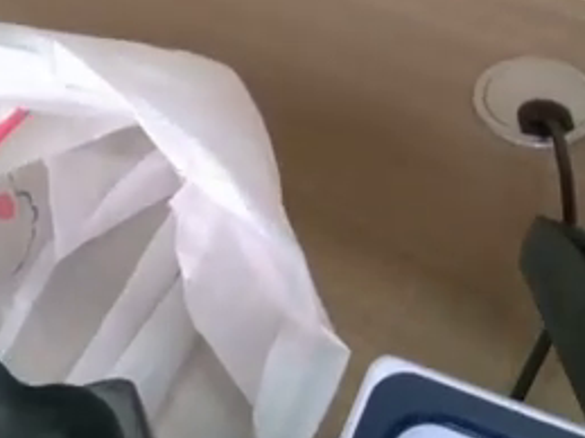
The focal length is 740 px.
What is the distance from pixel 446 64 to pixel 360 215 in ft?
0.338

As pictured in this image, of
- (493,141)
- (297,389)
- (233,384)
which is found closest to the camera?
(297,389)

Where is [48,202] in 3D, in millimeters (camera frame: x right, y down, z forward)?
(-109, -8, 318)

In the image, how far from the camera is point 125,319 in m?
0.282

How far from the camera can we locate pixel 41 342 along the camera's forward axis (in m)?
0.286

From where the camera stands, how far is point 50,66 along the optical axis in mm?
239

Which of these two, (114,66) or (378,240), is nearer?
(114,66)

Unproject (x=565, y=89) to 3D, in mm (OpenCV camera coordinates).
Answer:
(126, -60, 376)

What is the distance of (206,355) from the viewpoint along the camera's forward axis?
0.271m

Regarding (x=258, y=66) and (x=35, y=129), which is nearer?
(x=35, y=129)

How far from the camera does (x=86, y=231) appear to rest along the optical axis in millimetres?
310

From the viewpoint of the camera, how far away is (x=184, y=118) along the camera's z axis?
0.763 ft

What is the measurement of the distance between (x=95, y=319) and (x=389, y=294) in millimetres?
120

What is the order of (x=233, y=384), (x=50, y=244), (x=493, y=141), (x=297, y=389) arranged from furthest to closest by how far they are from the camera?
(x=493, y=141)
(x=50, y=244)
(x=233, y=384)
(x=297, y=389)

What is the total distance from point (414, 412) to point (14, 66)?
17.1 cm

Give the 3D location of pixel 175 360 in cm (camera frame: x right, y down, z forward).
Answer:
(-4.4, 5.3, 27.1)

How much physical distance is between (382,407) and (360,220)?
11.8cm

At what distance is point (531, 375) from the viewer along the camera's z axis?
0.288 meters

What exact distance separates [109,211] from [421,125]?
15.3 centimetres

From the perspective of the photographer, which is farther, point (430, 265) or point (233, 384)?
point (430, 265)

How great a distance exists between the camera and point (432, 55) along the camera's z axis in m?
0.392

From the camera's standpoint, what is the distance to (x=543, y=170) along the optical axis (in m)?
0.348

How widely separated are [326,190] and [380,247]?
0.038 metres
